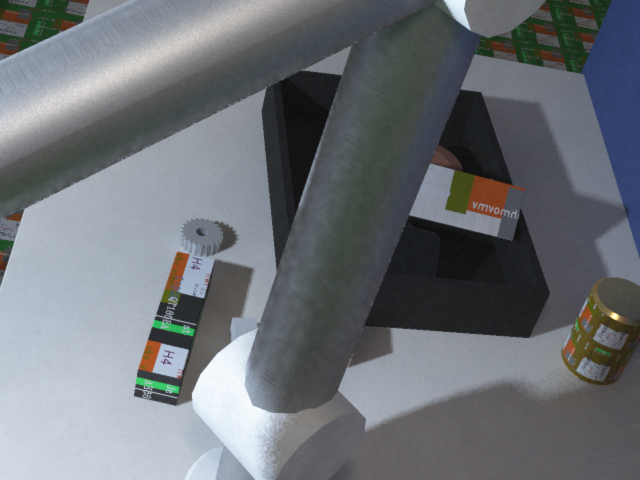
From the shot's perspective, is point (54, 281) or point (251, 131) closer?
point (54, 281)

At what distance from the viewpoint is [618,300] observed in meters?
1.272

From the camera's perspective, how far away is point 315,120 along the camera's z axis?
5.240ft

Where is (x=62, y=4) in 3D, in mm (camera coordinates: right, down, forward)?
(-748, -684, 3328)

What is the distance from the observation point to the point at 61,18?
3.272m

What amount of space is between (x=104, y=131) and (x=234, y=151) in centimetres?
88.5

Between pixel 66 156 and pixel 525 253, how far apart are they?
2.747 feet

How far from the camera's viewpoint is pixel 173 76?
633mm

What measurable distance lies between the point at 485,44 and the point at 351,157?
2.970m

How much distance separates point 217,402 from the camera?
37.97 inches

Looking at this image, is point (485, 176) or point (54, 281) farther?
point (485, 176)

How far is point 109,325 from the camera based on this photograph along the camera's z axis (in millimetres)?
1238

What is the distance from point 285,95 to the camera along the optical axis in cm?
156.5

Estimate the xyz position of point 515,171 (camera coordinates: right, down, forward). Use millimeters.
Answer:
(275, -96, 1610)

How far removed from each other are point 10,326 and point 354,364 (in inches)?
14.68

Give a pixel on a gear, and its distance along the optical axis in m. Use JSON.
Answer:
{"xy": [201, 237], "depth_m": 1.348}

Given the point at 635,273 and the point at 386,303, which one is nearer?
the point at 386,303

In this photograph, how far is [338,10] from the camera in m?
0.661
